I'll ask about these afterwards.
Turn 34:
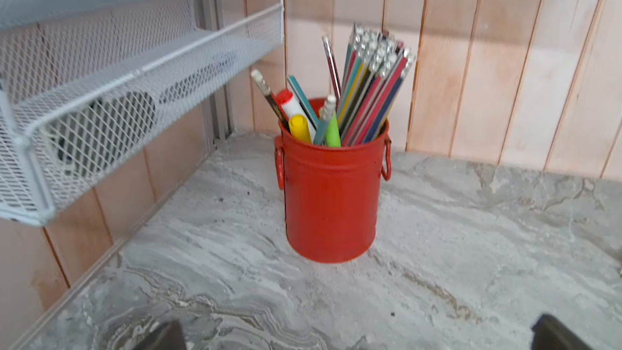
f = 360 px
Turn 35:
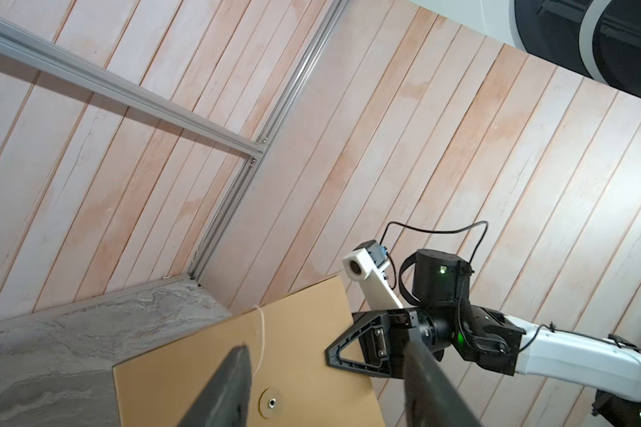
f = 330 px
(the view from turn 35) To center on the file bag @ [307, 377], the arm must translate left.
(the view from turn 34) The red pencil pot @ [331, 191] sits 19.3 cm from the gripper's fingertips.
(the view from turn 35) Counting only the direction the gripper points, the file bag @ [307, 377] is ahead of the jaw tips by 13.5 cm.
